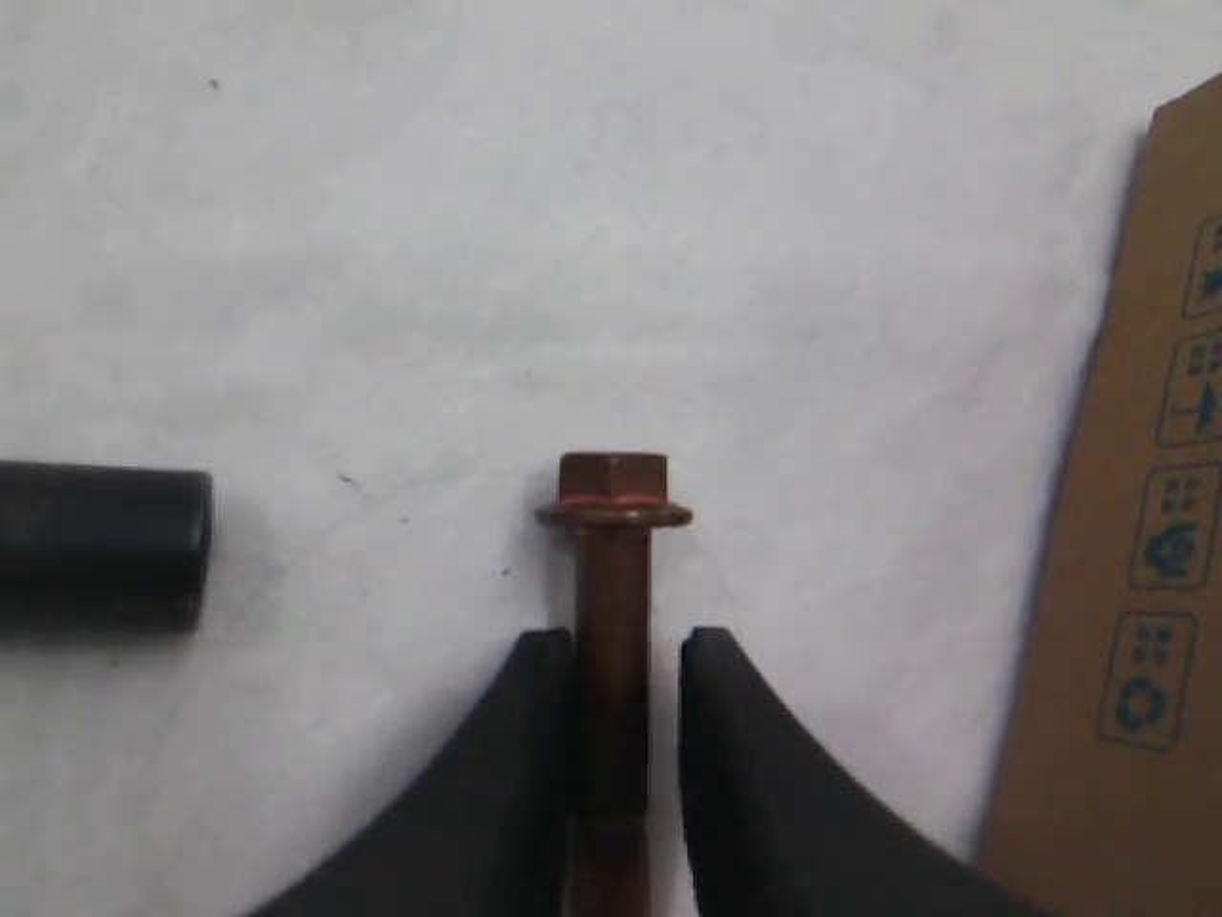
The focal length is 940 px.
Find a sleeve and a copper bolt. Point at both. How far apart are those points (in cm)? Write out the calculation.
Sleeve: at (98, 545), depth ≈ 9.7 cm
Copper bolt: at (613, 572), depth ≈ 11.4 cm
Offset across the image ≈ 5.2 cm
Depth offset = 11.4 - 9.7 = 1.7 cm
Total distance = √(offset across the image² + depth offset²) = √(5.2² + 1.7²) = 5.5 cm
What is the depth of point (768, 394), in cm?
13.8
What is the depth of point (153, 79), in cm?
11.6
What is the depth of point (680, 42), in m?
0.14
